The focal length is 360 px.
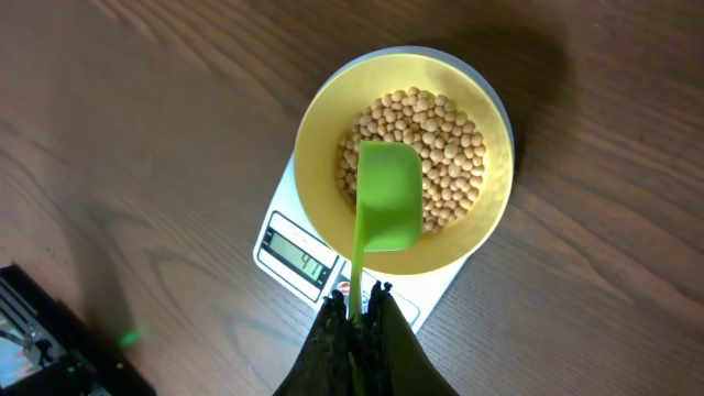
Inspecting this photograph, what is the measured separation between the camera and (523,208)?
244mm

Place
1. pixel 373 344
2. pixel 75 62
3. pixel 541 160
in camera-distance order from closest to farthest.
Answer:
pixel 373 344 → pixel 541 160 → pixel 75 62

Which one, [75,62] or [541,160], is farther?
[75,62]

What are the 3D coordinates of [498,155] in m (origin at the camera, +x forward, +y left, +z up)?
(0.188, -0.079, 0.021)

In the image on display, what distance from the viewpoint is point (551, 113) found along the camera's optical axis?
0.754 ft

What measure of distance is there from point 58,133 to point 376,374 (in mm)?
517

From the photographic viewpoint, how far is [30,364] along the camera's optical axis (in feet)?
1.497

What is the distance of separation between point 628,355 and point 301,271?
0.237m

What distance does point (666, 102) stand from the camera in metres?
0.207

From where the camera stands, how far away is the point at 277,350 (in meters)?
0.342

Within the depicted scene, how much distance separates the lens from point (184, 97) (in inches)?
13.53

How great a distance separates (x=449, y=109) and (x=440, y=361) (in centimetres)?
19.6

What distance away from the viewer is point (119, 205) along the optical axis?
400 mm

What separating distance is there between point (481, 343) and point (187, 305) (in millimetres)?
295

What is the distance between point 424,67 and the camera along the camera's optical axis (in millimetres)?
187

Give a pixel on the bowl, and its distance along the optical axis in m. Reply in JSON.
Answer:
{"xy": [319, 131], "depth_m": 0.217}

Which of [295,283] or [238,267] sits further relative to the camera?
[238,267]

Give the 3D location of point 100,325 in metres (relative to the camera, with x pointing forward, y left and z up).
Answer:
(0.445, 0.312, -0.163)

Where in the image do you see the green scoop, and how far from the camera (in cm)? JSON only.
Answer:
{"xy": [387, 209], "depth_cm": 12.0}
